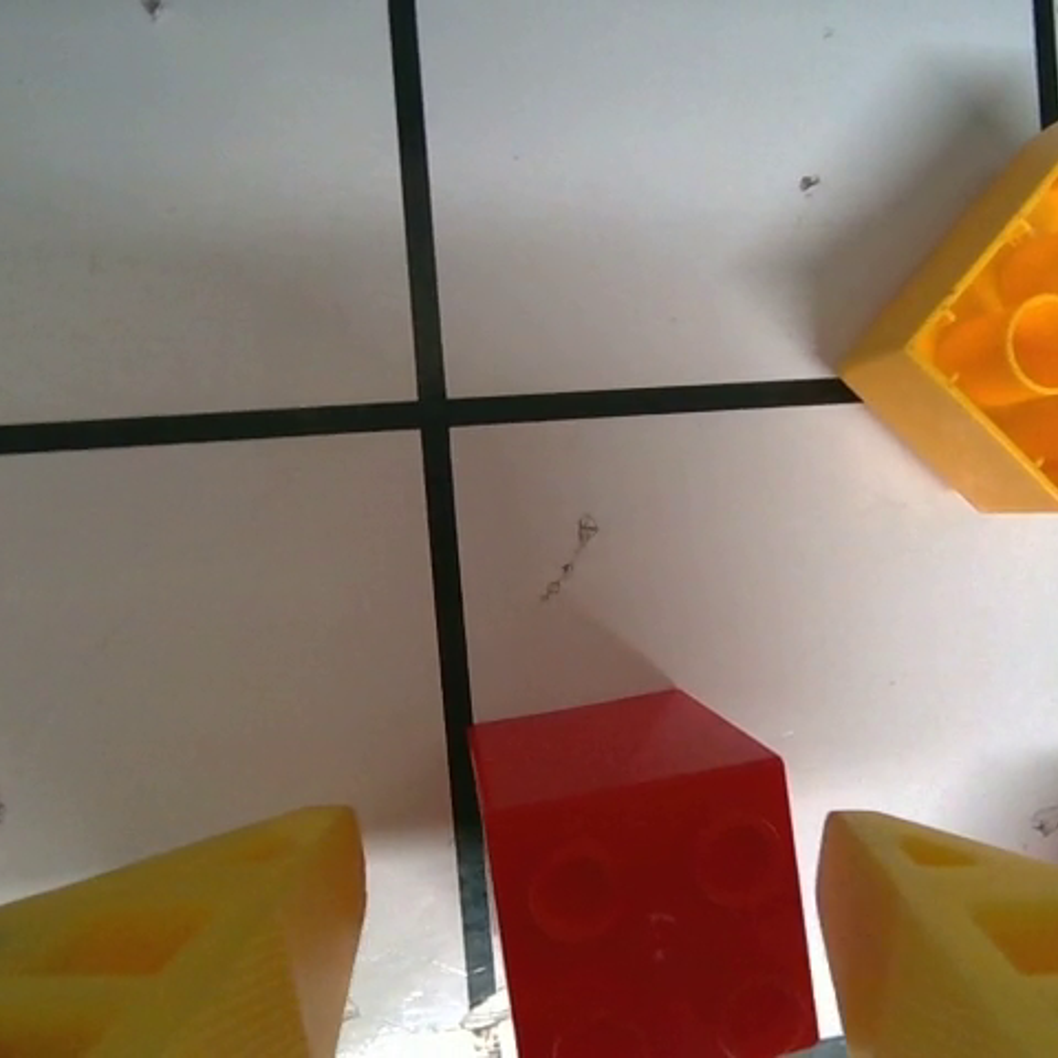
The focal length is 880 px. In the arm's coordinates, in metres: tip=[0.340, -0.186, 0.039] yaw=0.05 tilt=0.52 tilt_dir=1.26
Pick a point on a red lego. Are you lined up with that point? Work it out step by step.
Red lego: pixel (638, 882)
Spot straight below the gripper: (590, 851)
Offset right in the image ≈ 0.003 m
Offset up in the image ≈ 0.001 m
Image right, in the arm's axes = (cos(yaw), sin(yaw)) = (cos(0.05), sin(0.05)) = (0.999, 0.050)
Image up, in the arm's axes = (-sin(yaw), cos(yaw)) = (-0.050, 0.999)
Move = offset right × image right + offset up × image up = 0.003 × (0.999, 0.050) + 0.001 × (-0.050, 0.999) = (0.003, 0.001) m
New position = tip + move = (0.340, -0.186) + (0.003, 0.001) = (0.343, -0.185) m
Length of the move = √(0.003² + 0.001²) = 0.003 m
Lined up (within 0.02 m)? 0.003 < 0.02, so yes
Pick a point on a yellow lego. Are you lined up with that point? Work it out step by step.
Yellow lego: pixel (1056, 331)
Spot straight below the gripper: (590, 851)
Offset right in the image ≈ 0.065 m
Offset up in the image ≈ 0.062 m
Image right, in the arm's axes = (cos(yaw), sin(yaw)) = (cos(0.05), sin(0.05)) = (0.999, 0.050)
Image up, in the arm's axes = (-sin(yaw), cos(yaw)) = (-0.050, 0.999)
Move = offset right × image right + offset up × image up = 0.065 × (0.999, 0.050) + 0.062 × (-0.050, 0.999) = (0.062, 0.065) m
New position = tip + move = (0.340, -0.186) + (0.062, 0.065) = (0.402, -0.121) m
Length of the move = √(0.062² + 0.065²) = 0.090 m
Lined up (within 0.02 m)? 0.090 ≥ 0.02, so no
